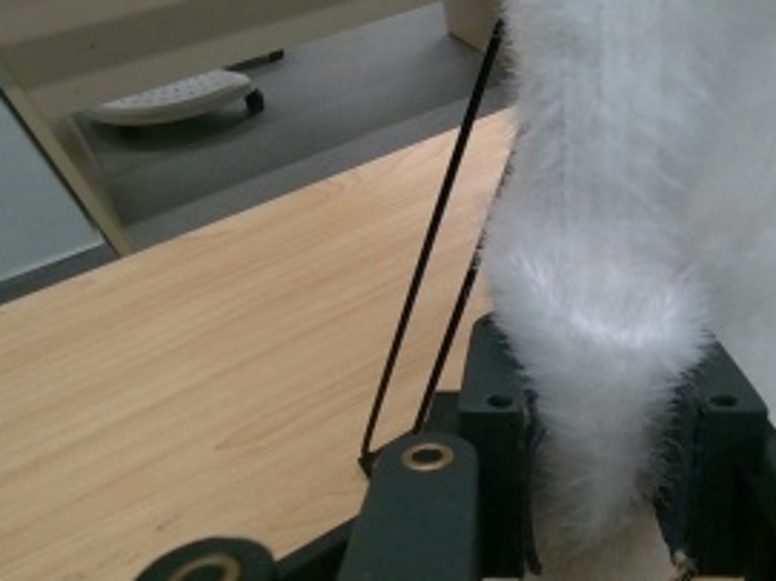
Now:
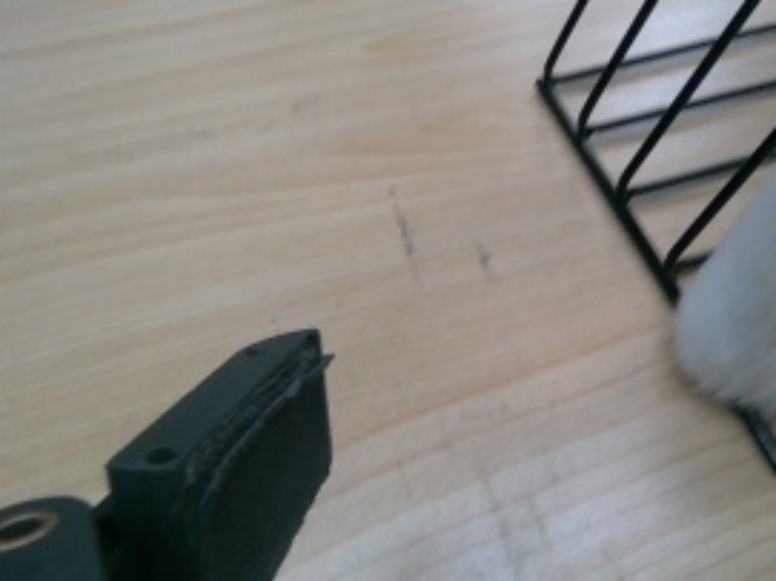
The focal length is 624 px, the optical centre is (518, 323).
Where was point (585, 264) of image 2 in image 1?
out of view
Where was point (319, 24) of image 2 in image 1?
[174, 431]
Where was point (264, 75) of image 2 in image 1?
[130, 499]
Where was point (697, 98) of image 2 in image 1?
hidden
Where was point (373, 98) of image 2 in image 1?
[225, 503]
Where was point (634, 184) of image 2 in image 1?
hidden
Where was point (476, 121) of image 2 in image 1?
[313, 507]
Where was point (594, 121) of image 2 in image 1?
hidden
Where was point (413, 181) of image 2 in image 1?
out of view
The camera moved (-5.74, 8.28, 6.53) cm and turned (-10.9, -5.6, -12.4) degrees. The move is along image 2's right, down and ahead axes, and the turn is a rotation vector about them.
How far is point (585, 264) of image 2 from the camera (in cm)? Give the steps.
Match in image 1: out of view, so can't triangulate
Depth by eye ≈ 19.3 cm
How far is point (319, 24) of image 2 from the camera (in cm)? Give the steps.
Match in image 1: (174, 431)
Lens distortion: small
With the camera's turn undone = (174, 431) rotated by (10.9, 5.6, 12.4) degrees = (249, 244)
Shift in y = 244 − 24 = 220 px
Pixels from centre = 244 − 323 = -79 px
Depth = (focal length × move down − pixels from centre × move ahead) / shift = (624 × 8.28 − (-79) × 6.53) / 220 = (5166.72 − (-515.87)) / 220 = 5682.59 / 220 = 25.8 cm
